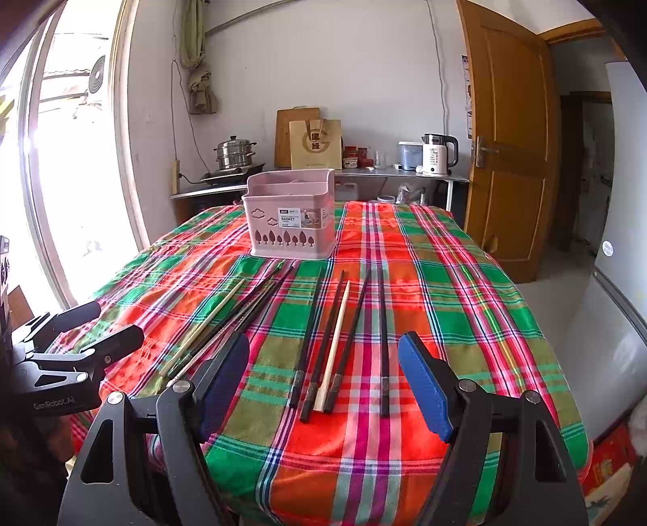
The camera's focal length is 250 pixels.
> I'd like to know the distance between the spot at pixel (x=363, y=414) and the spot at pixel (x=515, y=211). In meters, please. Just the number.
1.68
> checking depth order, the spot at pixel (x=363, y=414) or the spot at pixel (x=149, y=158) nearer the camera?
spot at pixel (x=363, y=414)
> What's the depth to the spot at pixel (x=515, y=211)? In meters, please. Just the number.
1.21
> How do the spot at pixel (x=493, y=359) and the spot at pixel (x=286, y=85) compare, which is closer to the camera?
spot at pixel (x=493, y=359)
